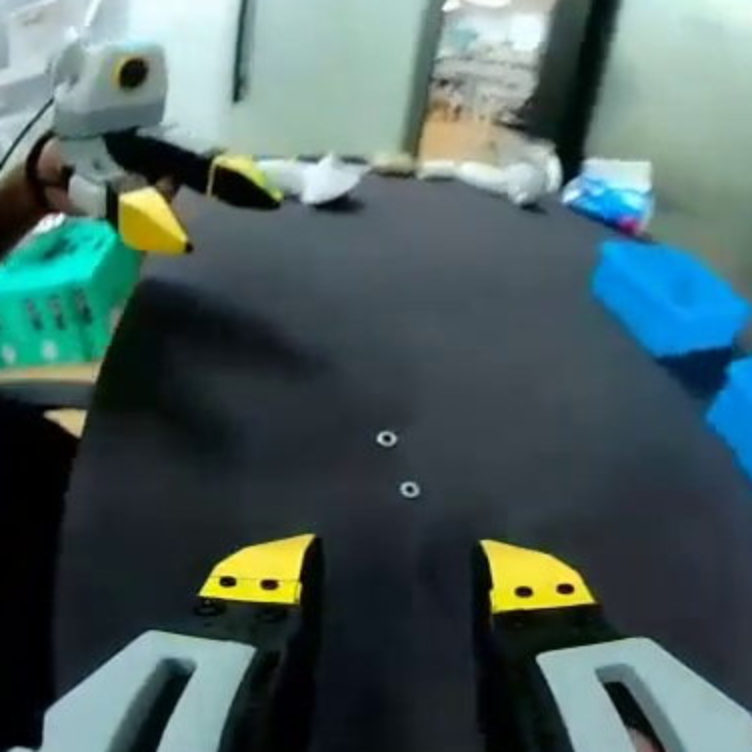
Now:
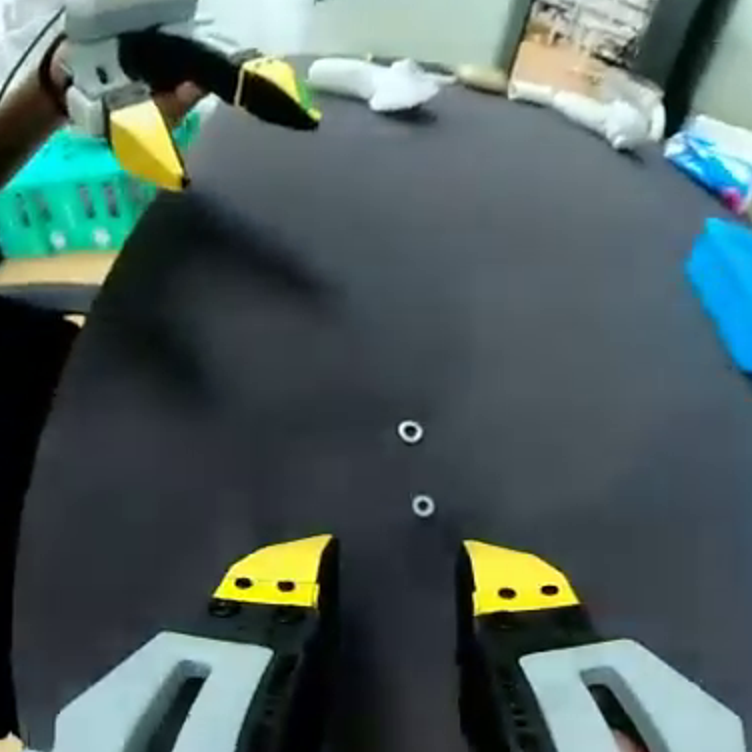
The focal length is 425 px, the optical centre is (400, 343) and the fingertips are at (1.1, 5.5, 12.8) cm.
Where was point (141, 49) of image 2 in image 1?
[123, 147]
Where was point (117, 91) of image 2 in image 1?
[118, 178]
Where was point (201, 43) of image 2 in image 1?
[171, 143]
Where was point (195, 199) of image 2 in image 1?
[174, 283]
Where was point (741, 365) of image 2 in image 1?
[653, 353]
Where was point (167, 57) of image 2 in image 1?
[146, 154]
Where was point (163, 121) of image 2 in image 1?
[163, 200]
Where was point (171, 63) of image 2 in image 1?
[150, 160]
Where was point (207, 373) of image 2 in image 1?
[209, 413]
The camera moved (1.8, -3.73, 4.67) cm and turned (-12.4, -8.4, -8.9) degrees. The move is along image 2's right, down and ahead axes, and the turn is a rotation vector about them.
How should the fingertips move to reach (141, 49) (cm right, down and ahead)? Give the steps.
In image 1: (123, 147)
Lens distortion: too large to triangulate
Depth by eye: about 15.2 cm
Right of the camera: about -13.8 cm
Down from the camera: about -15.6 cm
Offset = (right, down, depth) - fingertips = (-13.8, -15.6, 15.2) - (1.1, 5.5, 12.8) = (-14.9, -21.1, 2.4) cm
Between the fingers? no
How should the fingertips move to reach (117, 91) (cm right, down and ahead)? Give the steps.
In image 1: (118, 178)
Lens distortion: too large to triangulate
Depth by eye: about 13.5 cm
Right of the camera: about -12.9 cm
Down from the camera: about -11.5 cm
Offset = (right, down, depth) - fingertips = (-12.9, -11.5, 13.5) - (1.1, 5.5, 12.8) = (-14.0, -17.0, 0.7) cm
Between the fingers? no
